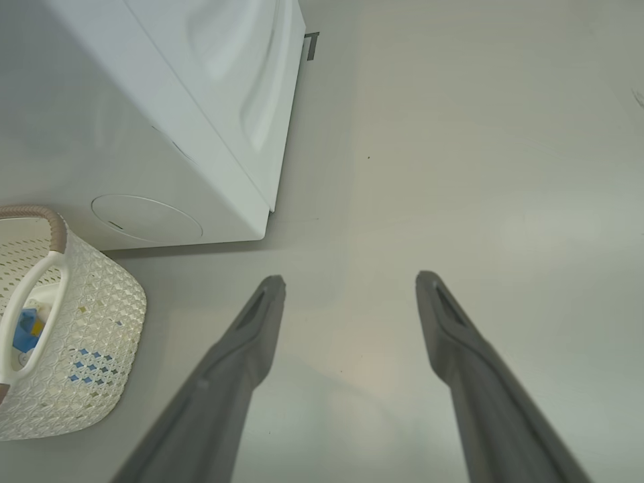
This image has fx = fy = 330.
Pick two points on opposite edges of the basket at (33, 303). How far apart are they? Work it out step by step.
Real size: about 21.4 cm
Opposite edges: (33, 206), (33, 437)
Apparent size = 437 - 206 = 231 px
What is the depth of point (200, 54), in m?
0.28
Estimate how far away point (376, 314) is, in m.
0.34
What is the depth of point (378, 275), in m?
0.36
